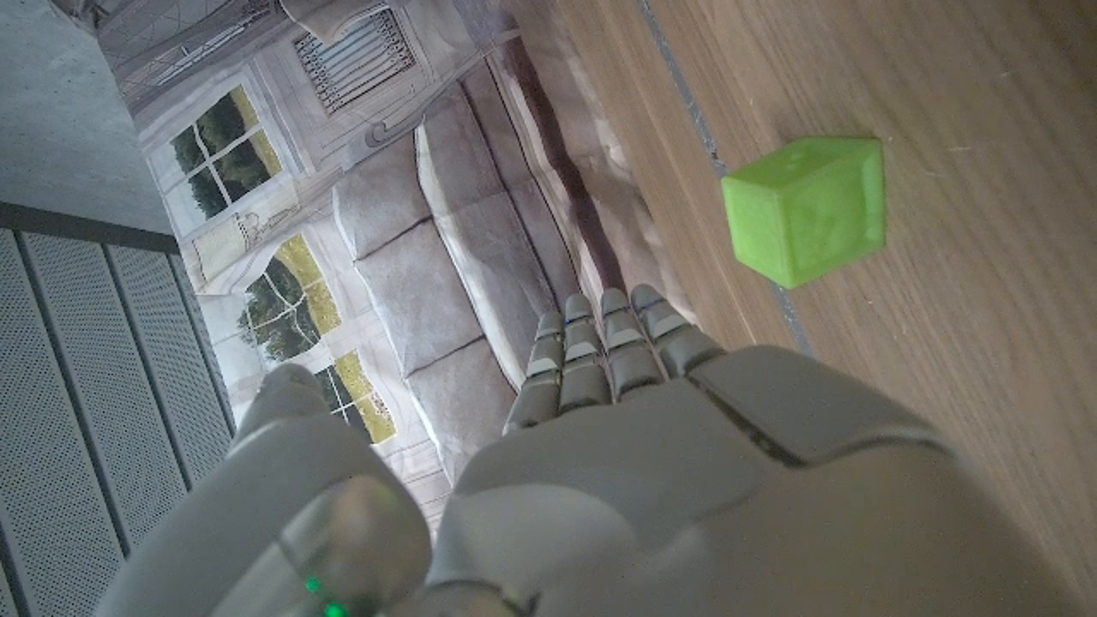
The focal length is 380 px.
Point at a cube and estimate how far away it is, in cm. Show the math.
Position in the image: (806, 209)
Edge pixels: (784, 146), (838, 267)
Size in the image = √((838 − 784)² + (267 − 146)²) = 133 px
Physical size ≈ 7.0 cm
Distance from the camera = focal length × physical size ÷ size in the image = 380 × 7.0 ÷ 133 = 20.0 cm
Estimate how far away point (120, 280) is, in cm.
127.2
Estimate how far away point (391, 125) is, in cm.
67.5
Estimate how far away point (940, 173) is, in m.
0.17
